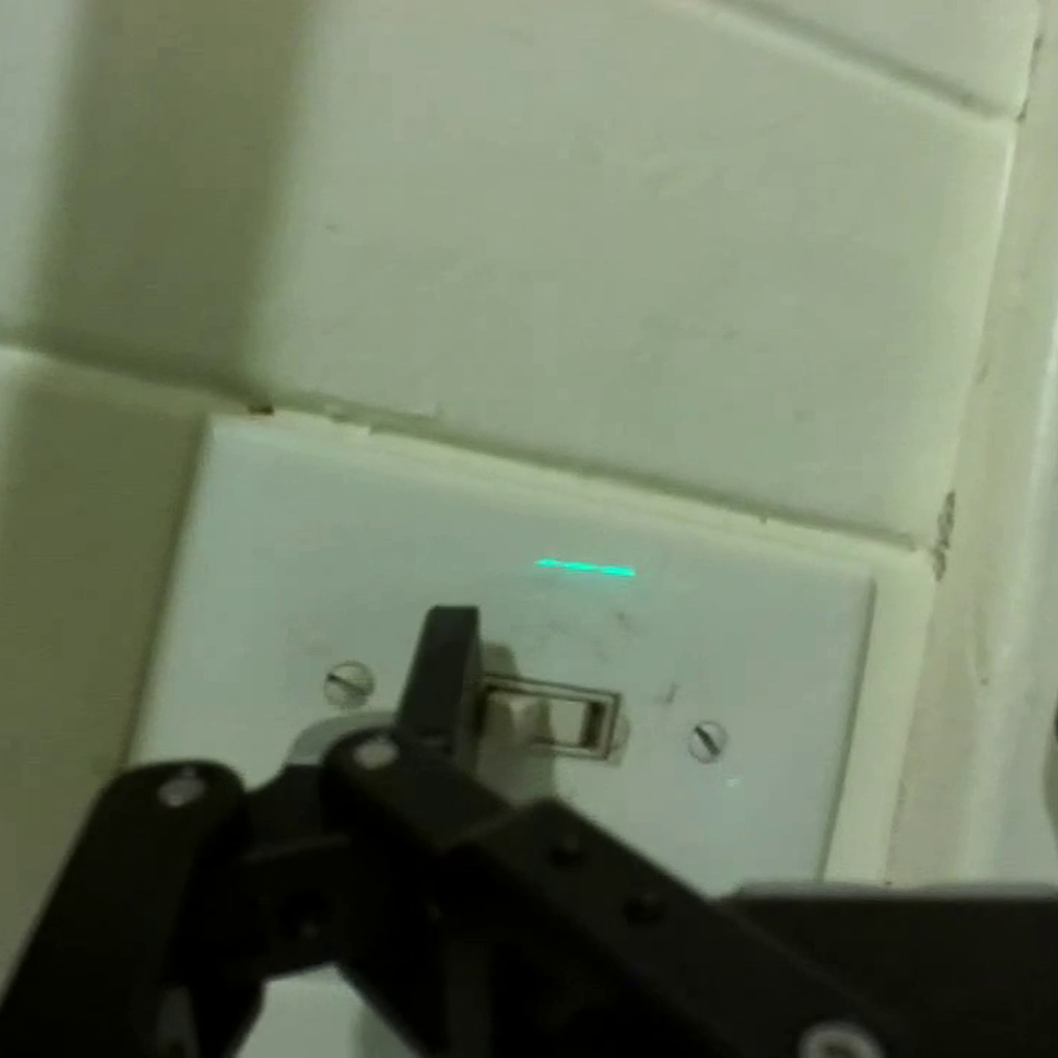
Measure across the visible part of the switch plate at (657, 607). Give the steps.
Actual span ~ 11.6 cm
Opposite edges: (173, 576), (850, 732)
Span in the image = sqrt((850 - 173)**2 + (732 - 576)**2) = 695 px
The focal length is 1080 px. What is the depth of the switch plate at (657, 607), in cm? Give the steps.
Distance from the camera = focal length * actual span / span in the image = 1080 * 11.6 / 695 = 18.0 cm
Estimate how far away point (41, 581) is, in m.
0.147
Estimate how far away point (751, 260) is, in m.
0.185
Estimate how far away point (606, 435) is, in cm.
17.6
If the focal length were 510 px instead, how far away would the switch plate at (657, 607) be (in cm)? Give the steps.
Distance from the camera = focal length * actual span / span in the image = 510 * 11.6 / 695 = 8.5 cm
